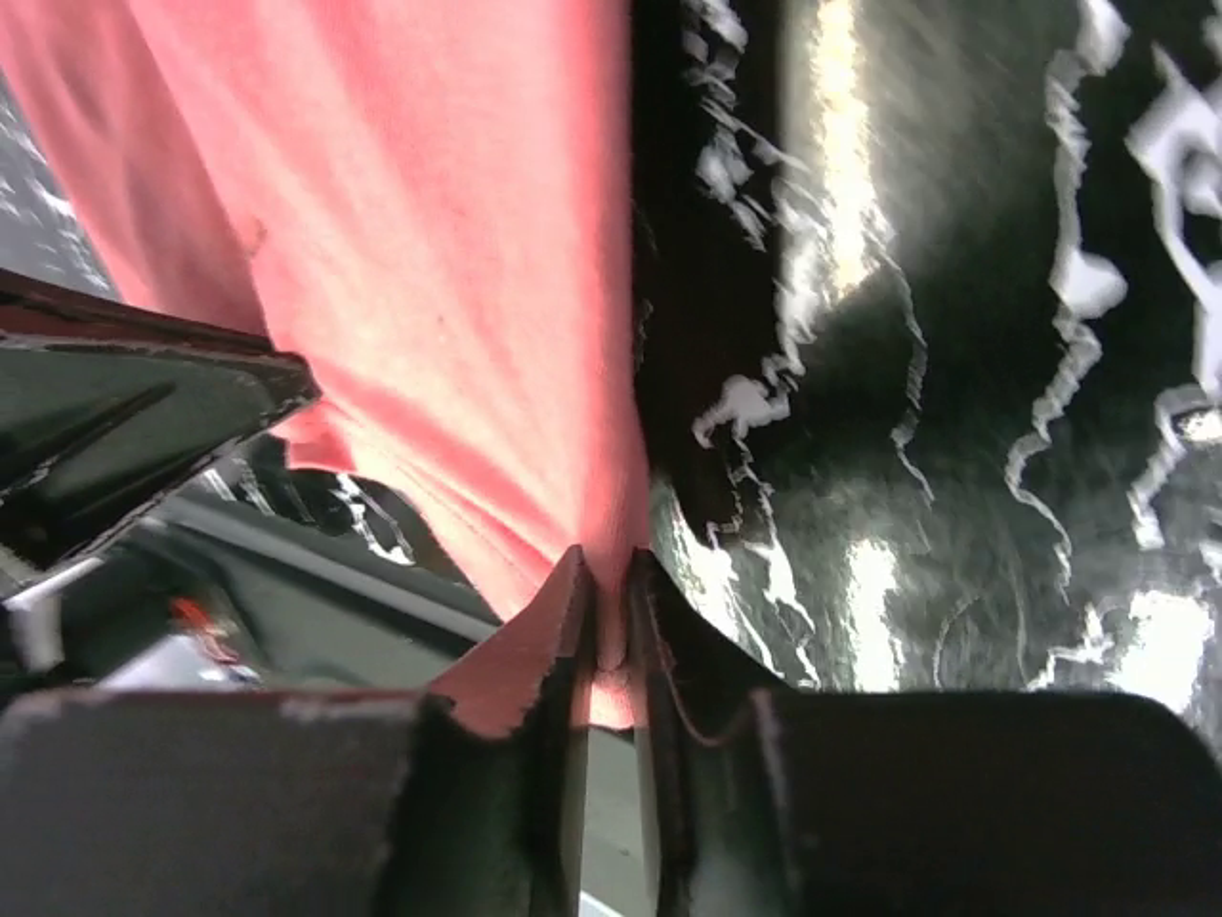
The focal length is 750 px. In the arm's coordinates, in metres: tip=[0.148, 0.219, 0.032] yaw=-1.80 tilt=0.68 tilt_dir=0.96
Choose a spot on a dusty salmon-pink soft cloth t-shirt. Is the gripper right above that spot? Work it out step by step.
Dusty salmon-pink soft cloth t-shirt: pixel (379, 186)
Going straight down, the gripper lands at: (609, 564)
Offset right in the image ≈ -0.068 m
Offset up in the image ≈ 0.059 m
Image right, in the arm's axes = (cos(yaw), sin(yaw)) = (cos(-1.80), sin(-1.80)) = (-0.227, -0.974)
Image up, in the arm's axes = (-sin(yaw), cos(yaw)) = (0.974, -0.227)
Move = offset right × image right + offset up × image up = -0.068 × (-0.227, -0.974) + 0.059 × (0.974, -0.227) = (0.073, 0.053) m
Target = tip + move = (0.148, 0.219) + (0.073, 0.053) = (0.221, 0.272) m
Length of the move = √(0.073² + 0.053²) = 0.090 m
Lined up (within 0.02 m)? 0.090 ≥ 0.02, so no
